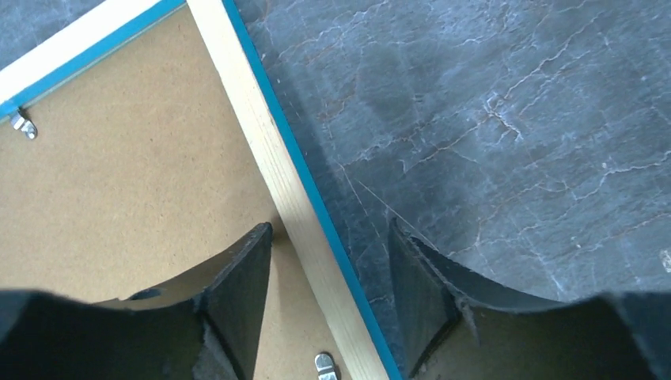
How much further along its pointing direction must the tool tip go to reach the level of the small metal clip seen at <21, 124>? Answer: 6.3cm
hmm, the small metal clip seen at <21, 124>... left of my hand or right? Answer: left
